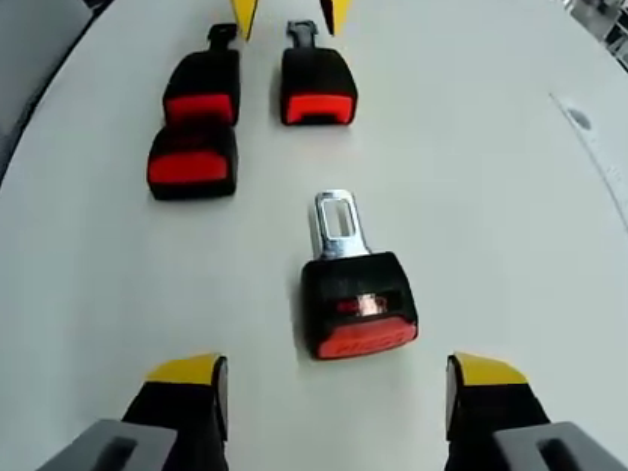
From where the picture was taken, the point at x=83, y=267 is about 15.3 centimeters away.
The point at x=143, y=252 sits 16.2 centimeters from the camera.
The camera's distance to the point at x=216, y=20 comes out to 28.1 centimeters.
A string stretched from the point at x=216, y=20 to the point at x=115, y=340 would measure 32.4 centimeters.
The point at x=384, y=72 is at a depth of 25.5 centimeters.
